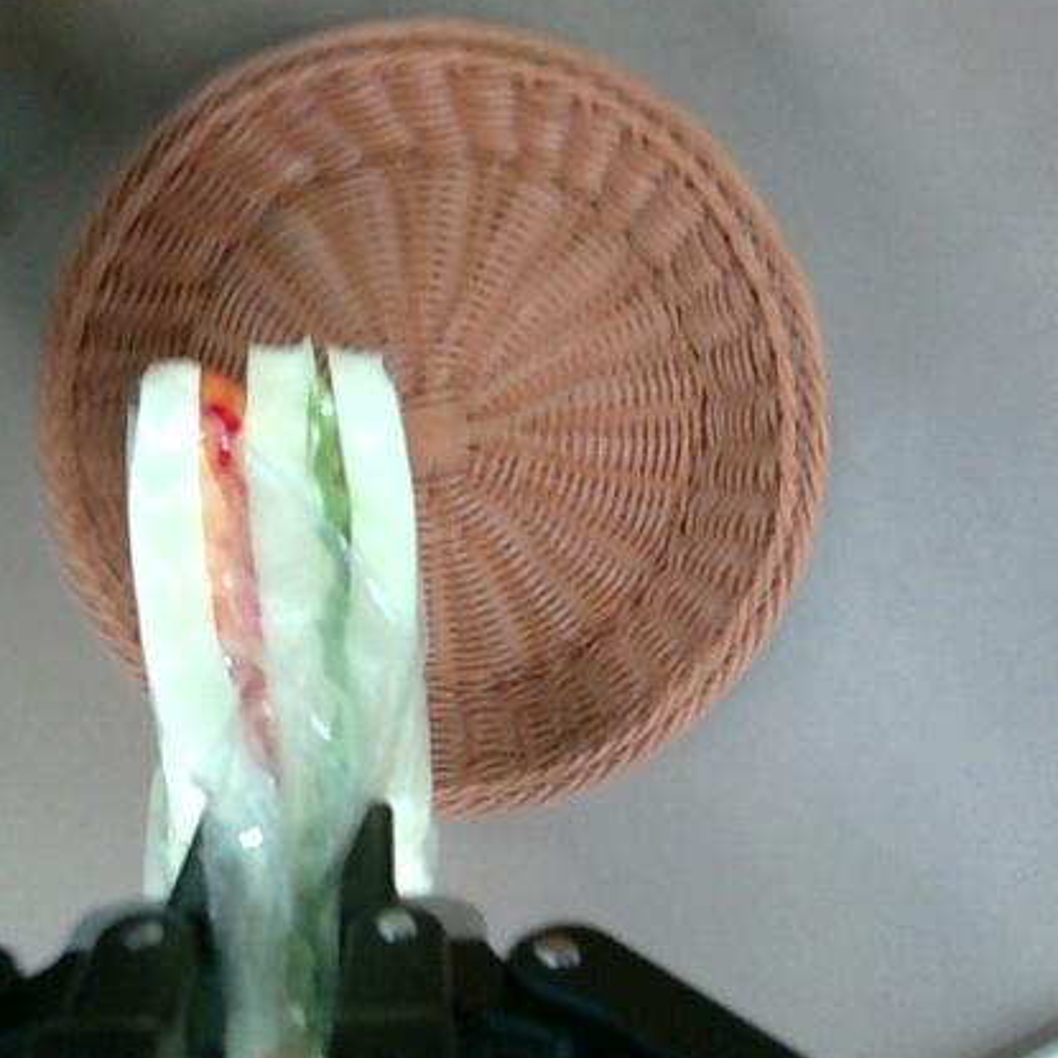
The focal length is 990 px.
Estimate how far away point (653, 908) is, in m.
0.452
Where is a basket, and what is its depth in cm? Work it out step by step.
Position in the image: (457, 197)
Endpoints: (83, 237), (801, 566)
Size in the image = sqrt((801 - 83)**2 + (566 - 237)**2) = 790 px
Actual size ~ 28.8 cm
Depth = focal length * actual size / size in the image = 990 * 28.8 / 790 = 36.1 cm
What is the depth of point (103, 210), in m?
0.358
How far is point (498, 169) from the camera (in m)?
0.377
